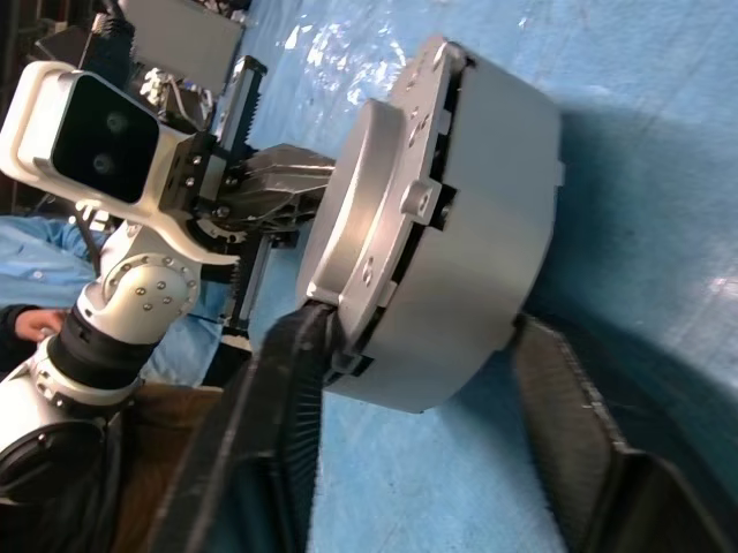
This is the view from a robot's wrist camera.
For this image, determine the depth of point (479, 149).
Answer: About 3.4 in.
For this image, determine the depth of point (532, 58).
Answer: About 5.1 in.
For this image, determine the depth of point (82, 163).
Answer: About 6.9 in.
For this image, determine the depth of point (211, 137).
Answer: About 7.8 in.
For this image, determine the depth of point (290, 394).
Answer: About 2.6 in.
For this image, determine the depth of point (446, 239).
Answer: About 3.2 in.
